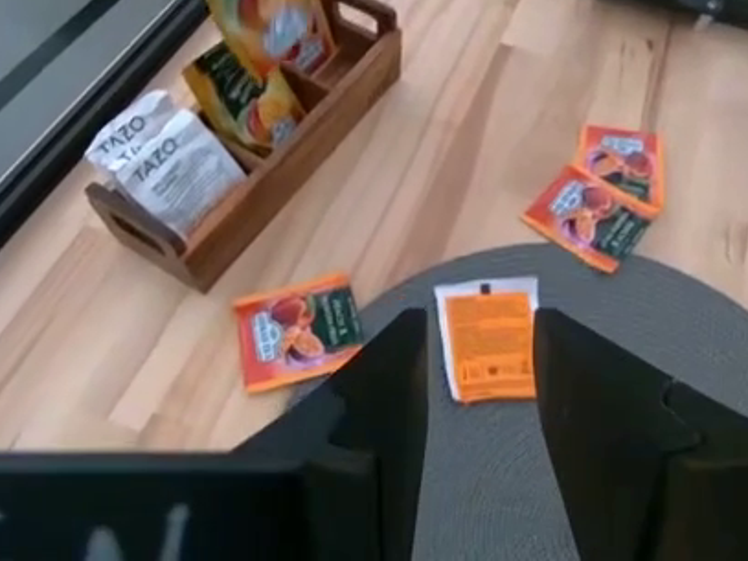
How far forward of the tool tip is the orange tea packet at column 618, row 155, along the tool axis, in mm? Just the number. 362
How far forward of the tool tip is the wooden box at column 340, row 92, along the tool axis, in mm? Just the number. 338
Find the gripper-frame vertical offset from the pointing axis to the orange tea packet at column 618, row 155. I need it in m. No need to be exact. 0.04 down
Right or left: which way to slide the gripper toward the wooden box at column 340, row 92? left
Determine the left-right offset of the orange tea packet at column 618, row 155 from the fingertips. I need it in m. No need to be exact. 0.14 to the right
